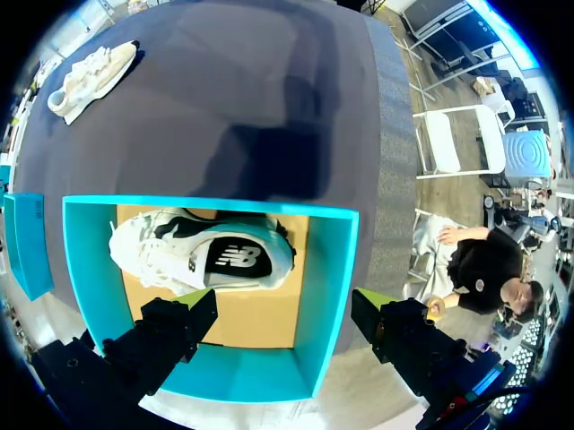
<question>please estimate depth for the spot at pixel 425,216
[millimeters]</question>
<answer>1097 mm</answer>
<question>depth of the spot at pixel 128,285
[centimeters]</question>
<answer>26.2 cm</answer>
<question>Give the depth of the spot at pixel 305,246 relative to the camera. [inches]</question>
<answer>12.2 in</answer>
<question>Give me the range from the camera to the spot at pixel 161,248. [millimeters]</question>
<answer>185 mm</answer>
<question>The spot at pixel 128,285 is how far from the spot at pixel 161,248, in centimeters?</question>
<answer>20.7 cm</answer>
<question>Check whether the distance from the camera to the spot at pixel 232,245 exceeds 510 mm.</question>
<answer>no</answer>
